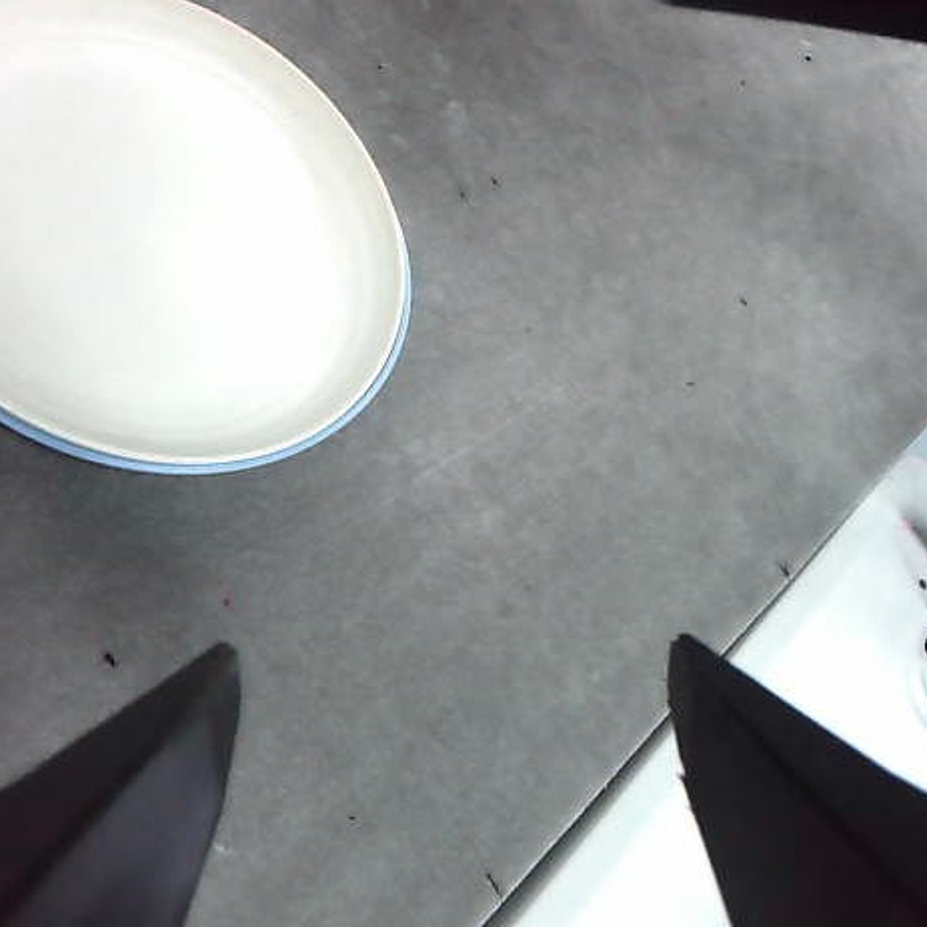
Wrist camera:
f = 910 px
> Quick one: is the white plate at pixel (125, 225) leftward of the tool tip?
Yes.
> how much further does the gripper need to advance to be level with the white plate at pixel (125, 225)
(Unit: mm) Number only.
266
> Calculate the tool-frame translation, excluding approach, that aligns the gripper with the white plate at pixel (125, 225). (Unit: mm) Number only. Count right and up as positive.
(-133, 27)
